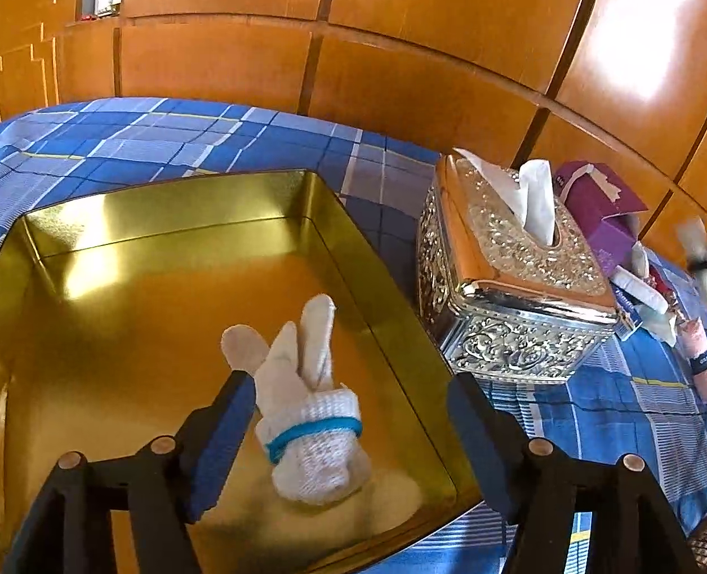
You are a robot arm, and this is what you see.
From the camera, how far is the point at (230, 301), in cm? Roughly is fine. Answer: 24cm.
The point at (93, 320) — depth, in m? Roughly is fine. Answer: 0.20m.
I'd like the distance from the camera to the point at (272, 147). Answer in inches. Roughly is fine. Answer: 16in.
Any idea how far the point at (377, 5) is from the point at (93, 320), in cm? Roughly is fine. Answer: 52cm.
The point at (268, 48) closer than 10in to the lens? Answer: No.
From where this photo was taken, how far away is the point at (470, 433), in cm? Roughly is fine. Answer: 9cm.
